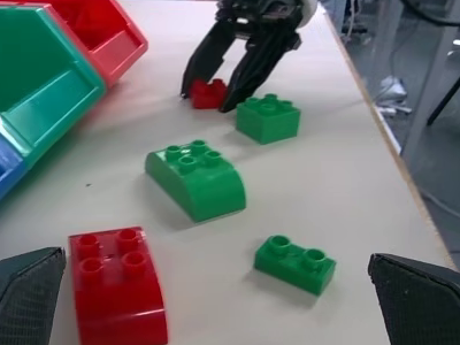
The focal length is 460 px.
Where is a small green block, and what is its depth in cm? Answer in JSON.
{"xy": [192, 173], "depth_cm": 24.3}
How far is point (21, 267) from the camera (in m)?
0.08
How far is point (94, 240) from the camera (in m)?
0.19
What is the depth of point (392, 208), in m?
0.24
